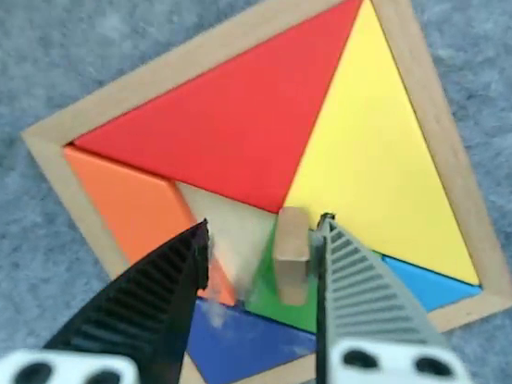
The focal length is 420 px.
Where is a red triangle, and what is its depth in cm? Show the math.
Position in the image: (226, 129)
Endpoints: (215, 67), (283, 199)
Apparent size = sqrt((283 - 215)^2 + (199 - 67)^2) = 148 px
Real size ≈ 4.6 cm
Distance from the camera = focal length * real size / apparent size = 420 * 4.6 / 148 = 13.1 cm
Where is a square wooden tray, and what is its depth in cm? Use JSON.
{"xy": [217, 54], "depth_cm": 12.3}
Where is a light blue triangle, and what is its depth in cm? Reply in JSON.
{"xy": [429, 286], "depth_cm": 13.6}
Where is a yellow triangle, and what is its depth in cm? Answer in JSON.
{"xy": [373, 153], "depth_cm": 12.7}
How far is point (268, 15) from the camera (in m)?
0.120
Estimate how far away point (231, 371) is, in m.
0.150
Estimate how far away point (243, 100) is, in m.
0.126
